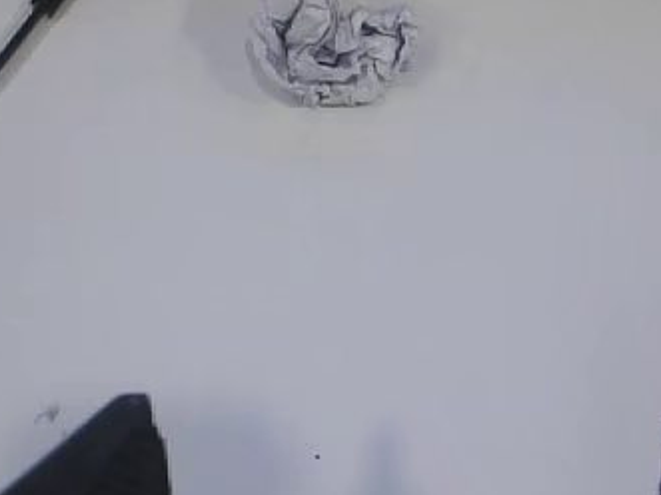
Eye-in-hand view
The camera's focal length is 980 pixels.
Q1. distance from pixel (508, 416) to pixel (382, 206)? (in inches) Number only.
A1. 3.9

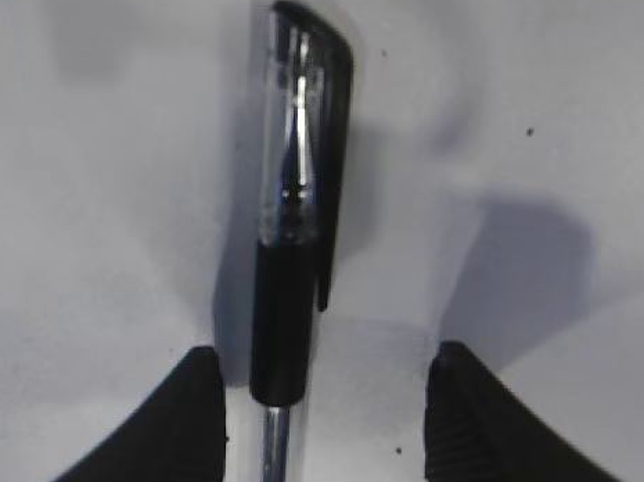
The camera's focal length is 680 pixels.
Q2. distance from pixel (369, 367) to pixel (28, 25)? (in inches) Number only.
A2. 3.3

